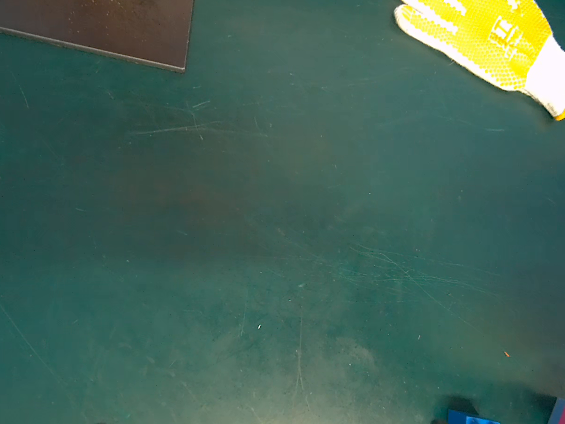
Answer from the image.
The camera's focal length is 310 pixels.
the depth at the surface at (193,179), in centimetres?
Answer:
24.2
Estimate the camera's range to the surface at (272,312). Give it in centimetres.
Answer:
23.3
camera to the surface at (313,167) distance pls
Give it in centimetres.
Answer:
27.0
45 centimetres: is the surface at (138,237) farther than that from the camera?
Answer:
no
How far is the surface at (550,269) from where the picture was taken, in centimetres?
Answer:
30.8
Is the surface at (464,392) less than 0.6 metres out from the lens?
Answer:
yes
